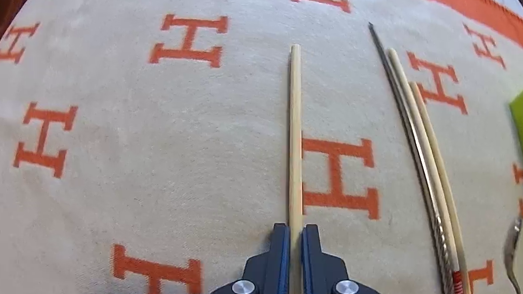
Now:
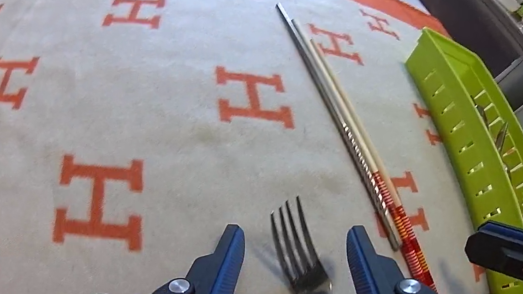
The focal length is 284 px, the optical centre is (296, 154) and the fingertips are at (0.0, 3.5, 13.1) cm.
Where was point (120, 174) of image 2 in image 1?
[176, 274]
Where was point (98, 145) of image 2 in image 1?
[150, 237]
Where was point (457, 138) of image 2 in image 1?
out of view
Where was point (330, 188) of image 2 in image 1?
[405, 291]
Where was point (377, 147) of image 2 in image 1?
[465, 236]
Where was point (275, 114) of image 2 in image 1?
[359, 200]
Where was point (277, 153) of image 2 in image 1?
[356, 252]
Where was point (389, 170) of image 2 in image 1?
[471, 262]
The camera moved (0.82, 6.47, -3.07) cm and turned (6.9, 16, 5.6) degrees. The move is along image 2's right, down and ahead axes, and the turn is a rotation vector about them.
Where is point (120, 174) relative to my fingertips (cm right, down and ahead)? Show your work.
In image 1: (176, 274)
Lens distortion: too large to triangulate
Depth by eye ~ 11.8 cm
Right of the camera ~ -8.5 cm
Down from the camera ~ 1.0 cm
From the fingertips = (right, down, depth) - fingertips = (-8.5, 1.0, 11.8) - (0.0, 3.5, 13.1) = (-8.5, -2.5, -1.3) cm
If I closed now, would that point be between the fingertips? no
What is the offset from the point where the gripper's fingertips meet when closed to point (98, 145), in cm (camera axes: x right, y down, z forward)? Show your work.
In image 1: (150, 237)
Lens distortion: too large to triangulate
Depth by eye ~ 11.9 cm
Right of the camera ~ -10.1 cm
Down from the camera ~ -0.5 cm
From the fingertips = (right, down, depth) - fingertips = (-10.1, -0.5, 11.9) - (0.0, 3.5, 13.1) = (-10.1, -4.0, -1.2) cm
If I closed now, would that point be between the fingertips? no
